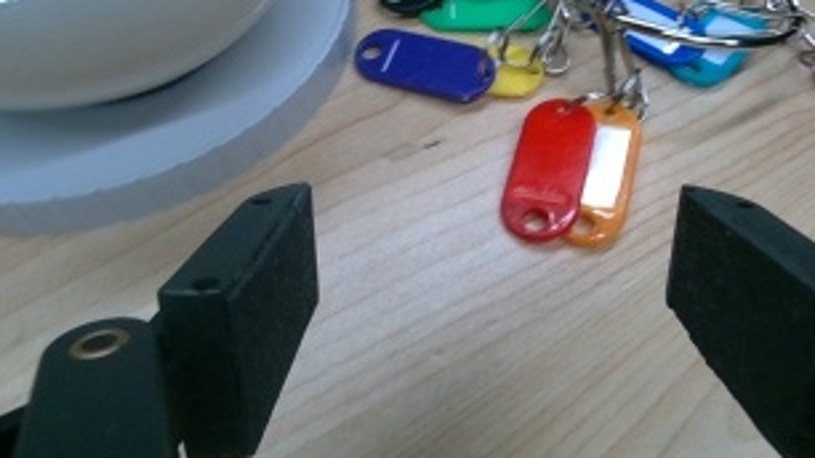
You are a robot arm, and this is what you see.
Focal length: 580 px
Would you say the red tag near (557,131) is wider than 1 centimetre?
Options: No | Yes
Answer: Yes
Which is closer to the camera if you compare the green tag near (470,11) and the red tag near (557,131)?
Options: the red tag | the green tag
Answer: the red tag
